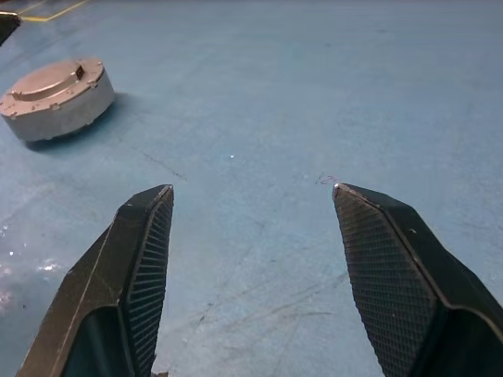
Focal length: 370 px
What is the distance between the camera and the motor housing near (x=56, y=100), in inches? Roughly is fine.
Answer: 12 in
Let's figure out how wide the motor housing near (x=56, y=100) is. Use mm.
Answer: 92 mm
